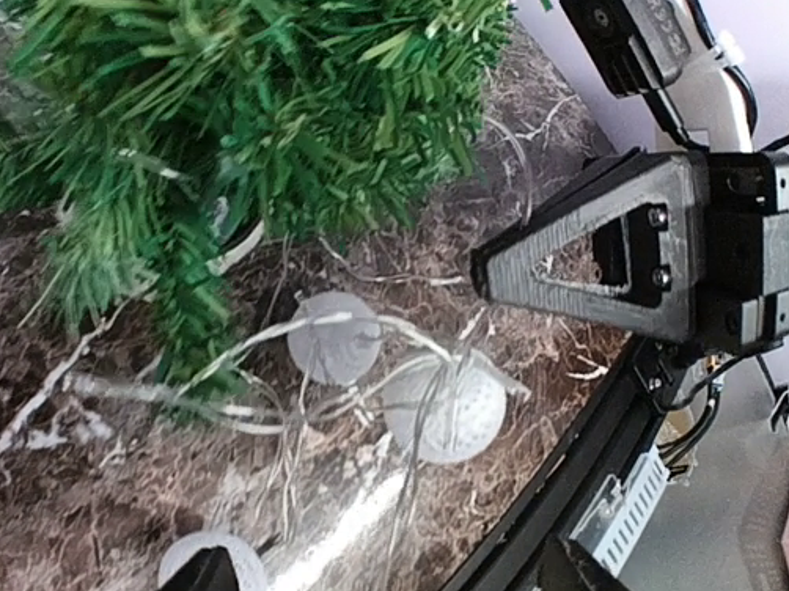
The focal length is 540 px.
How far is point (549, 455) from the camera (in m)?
0.375
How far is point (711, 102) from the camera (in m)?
0.164
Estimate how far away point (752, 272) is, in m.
0.146
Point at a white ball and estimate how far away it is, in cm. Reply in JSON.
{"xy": [338, 352], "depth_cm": 31.9}
